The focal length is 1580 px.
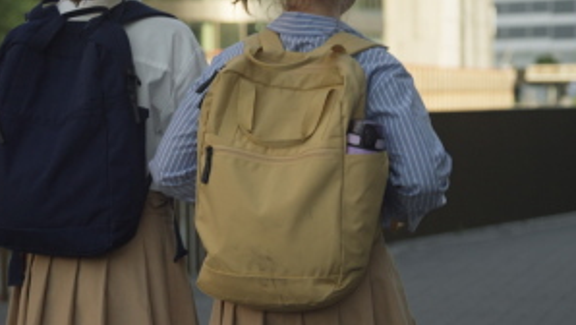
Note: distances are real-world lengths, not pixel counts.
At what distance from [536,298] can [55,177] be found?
797 centimetres

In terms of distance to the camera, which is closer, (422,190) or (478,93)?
(422,190)

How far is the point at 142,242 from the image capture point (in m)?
3.34

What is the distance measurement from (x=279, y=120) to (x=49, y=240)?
1.99 feet

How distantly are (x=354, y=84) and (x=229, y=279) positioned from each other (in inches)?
17.6

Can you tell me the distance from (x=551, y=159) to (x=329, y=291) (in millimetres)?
16031

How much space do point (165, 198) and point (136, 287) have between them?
0.65ft

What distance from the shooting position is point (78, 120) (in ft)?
10.7

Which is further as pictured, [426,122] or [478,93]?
[478,93]

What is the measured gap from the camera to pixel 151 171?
3256 millimetres

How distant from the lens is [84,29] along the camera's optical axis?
3333mm

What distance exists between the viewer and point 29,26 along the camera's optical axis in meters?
3.36

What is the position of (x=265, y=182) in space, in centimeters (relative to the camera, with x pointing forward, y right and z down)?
(299, -4, 4)

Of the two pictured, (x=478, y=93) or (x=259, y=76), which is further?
(x=478, y=93)

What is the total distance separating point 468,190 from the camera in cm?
1666

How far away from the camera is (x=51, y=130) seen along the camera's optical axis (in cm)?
328

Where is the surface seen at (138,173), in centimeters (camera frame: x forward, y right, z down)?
(328, -31, 2)

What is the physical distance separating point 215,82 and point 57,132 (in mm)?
424

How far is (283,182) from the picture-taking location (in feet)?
9.74

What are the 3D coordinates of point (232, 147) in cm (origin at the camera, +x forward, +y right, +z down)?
(301, -10, -3)

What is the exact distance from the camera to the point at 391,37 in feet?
246
